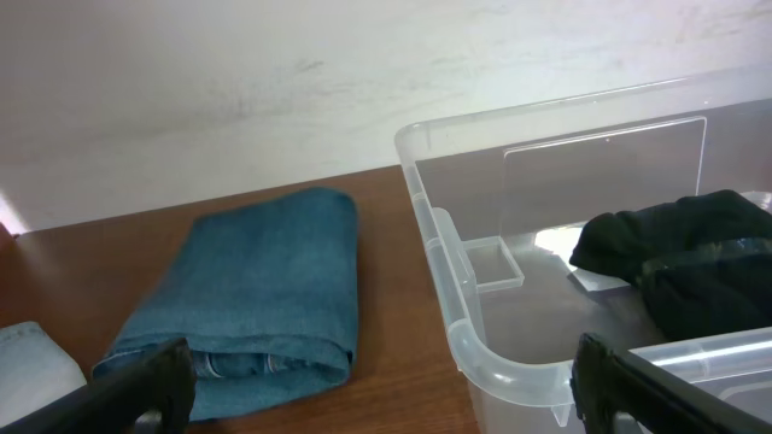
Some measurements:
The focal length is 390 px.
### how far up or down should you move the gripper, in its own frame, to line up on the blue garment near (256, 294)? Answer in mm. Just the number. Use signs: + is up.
-124

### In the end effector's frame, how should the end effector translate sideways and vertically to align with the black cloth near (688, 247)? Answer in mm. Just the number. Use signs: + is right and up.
[226, -75]

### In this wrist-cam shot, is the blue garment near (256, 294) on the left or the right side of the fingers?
left

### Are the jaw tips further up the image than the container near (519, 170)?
no

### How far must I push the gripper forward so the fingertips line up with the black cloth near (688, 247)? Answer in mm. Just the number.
181

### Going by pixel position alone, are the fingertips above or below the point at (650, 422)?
above

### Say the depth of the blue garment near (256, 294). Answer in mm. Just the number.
319

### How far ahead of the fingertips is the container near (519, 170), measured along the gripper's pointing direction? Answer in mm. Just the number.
285

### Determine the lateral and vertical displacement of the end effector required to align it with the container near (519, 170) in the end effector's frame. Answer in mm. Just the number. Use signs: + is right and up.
[126, -51]

